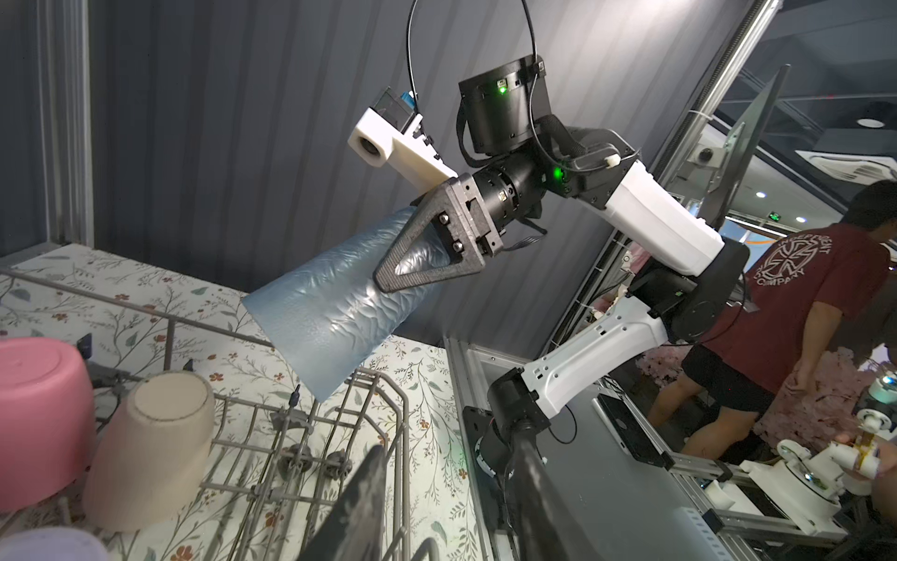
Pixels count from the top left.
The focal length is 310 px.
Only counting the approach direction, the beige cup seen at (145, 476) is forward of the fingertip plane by 0.103 m.
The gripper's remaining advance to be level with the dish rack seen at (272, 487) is 0.160 m.
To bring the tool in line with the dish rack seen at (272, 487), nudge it left.
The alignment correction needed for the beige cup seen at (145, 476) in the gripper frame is 0.244 m left and 0.158 m down.
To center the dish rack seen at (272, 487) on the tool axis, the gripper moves 0.196 m left and 0.266 m down.
